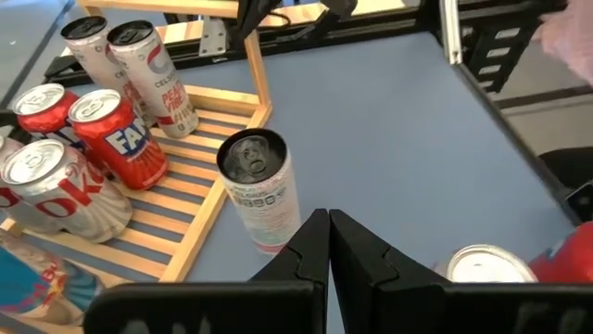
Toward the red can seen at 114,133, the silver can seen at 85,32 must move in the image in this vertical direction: down.
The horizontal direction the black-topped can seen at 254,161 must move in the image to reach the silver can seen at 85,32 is left.
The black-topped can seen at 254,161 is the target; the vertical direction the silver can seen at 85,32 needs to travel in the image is down.
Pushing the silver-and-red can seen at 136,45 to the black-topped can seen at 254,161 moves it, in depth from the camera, closer
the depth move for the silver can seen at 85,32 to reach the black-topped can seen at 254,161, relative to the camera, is closer
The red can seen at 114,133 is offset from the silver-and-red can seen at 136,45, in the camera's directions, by 13 millimetres to the left, 99 millimetres down and 18 millimetres back.
